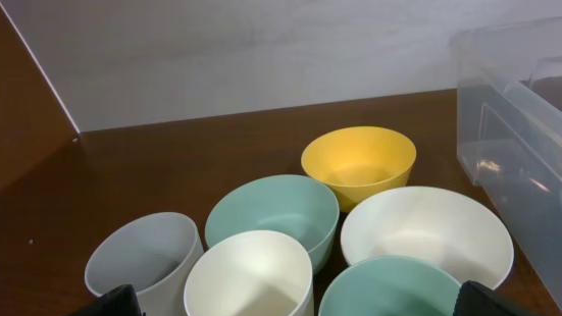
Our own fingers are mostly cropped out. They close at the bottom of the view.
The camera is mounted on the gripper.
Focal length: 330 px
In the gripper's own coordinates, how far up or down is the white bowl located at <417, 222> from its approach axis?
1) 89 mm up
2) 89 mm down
2

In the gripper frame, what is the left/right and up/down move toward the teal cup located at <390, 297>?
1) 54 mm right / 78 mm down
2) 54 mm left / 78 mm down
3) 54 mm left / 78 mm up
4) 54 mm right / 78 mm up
1

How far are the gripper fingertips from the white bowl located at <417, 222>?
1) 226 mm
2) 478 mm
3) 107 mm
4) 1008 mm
1

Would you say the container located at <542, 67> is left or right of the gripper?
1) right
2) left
1

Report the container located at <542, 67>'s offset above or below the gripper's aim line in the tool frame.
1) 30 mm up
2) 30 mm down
1

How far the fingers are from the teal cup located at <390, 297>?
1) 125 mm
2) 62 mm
1

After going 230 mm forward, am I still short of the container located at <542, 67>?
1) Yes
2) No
1

